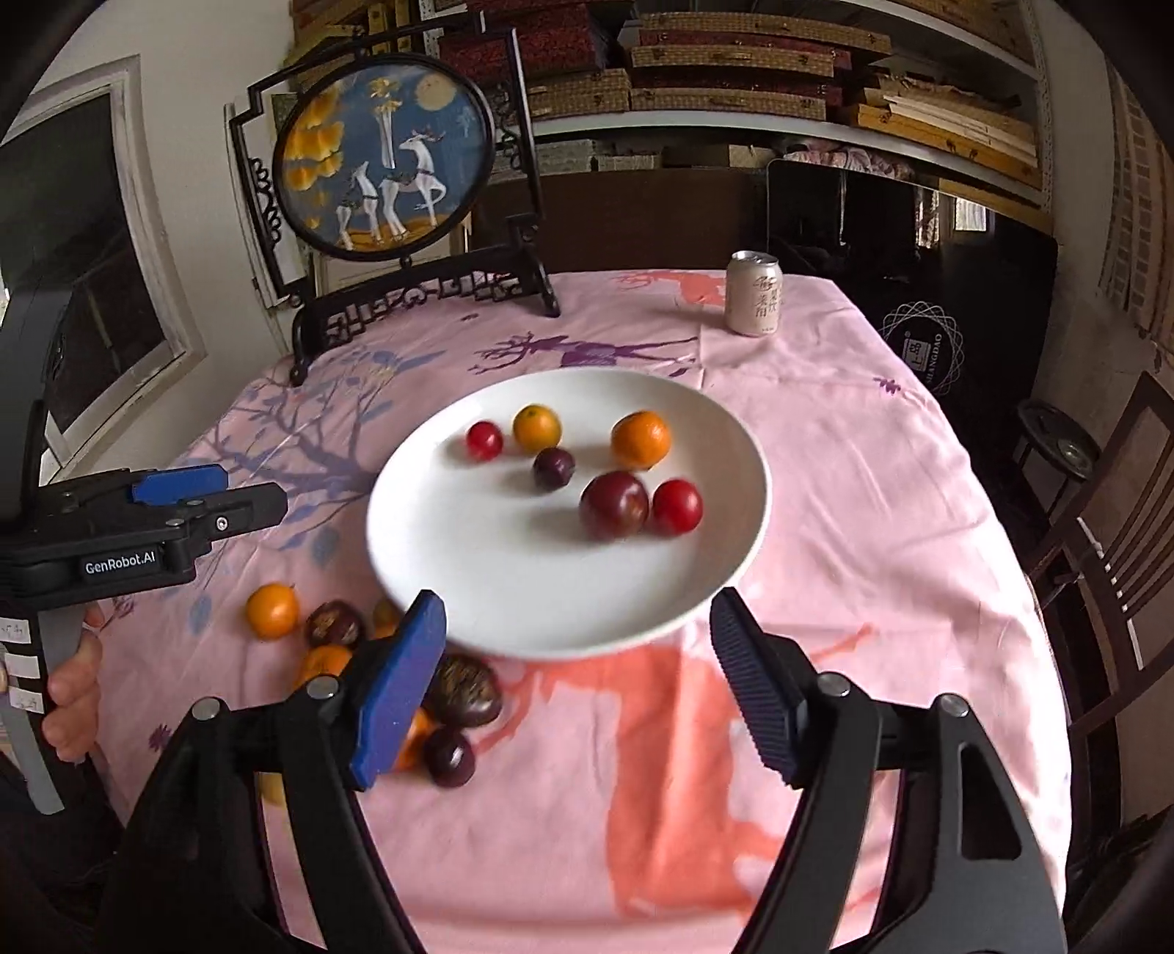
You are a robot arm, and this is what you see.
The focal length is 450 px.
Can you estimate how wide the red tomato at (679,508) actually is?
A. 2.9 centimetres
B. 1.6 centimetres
A
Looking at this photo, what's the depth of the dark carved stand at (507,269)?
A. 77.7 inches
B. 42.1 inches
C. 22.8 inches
C
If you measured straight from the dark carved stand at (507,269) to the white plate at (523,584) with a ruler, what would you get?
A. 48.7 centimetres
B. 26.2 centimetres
A
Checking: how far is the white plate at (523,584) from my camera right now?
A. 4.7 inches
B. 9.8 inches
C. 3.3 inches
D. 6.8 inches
B
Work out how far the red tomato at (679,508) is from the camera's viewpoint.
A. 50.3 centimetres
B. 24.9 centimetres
B
